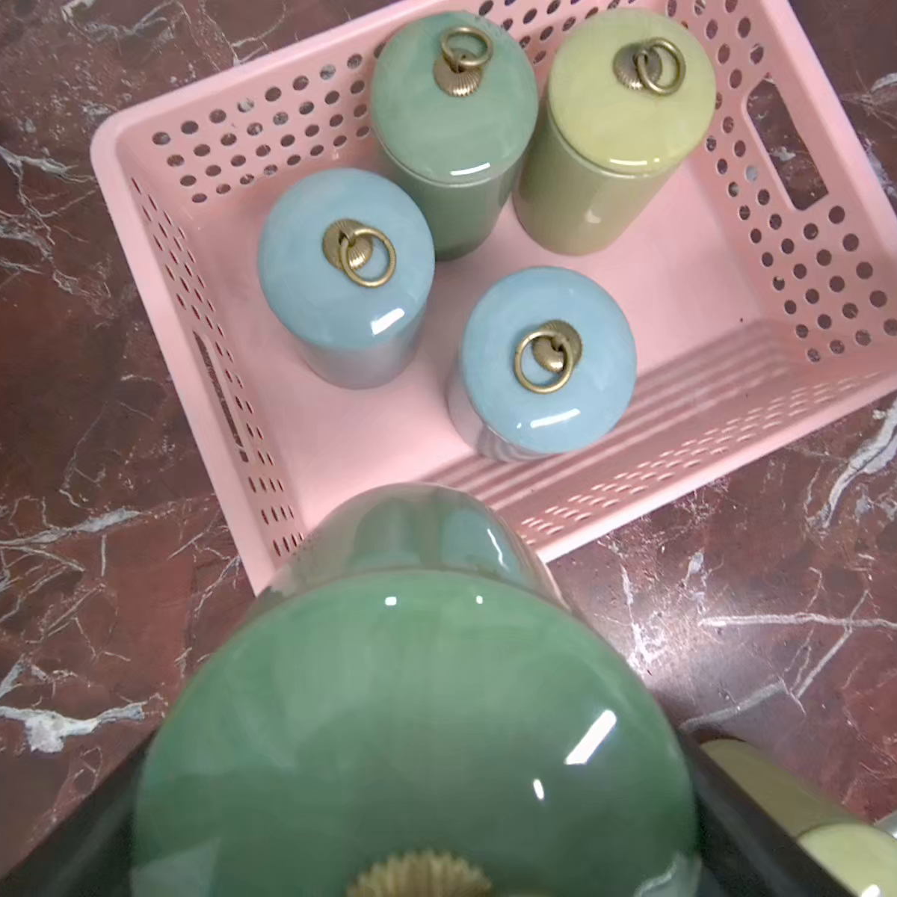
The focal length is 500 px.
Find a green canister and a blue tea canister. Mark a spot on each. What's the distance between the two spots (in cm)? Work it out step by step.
Green canister: at (455, 85), depth ≈ 22.5 cm
Blue tea canister: at (346, 241), depth ≈ 21.1 cm
Gap in the image plane ≈ 8.5 cm
Depth gap = 22.5 - 21.1 = 1.4 cm
Straight-line distance = √(gap in the image plane² + depth gap²) = √(8.5² + 1.4²) = 8.6 cm
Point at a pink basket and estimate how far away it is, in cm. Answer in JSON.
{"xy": [759, 362], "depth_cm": 31.7}
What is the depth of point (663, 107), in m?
0.229
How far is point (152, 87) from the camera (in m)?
0.323
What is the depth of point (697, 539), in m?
0.308
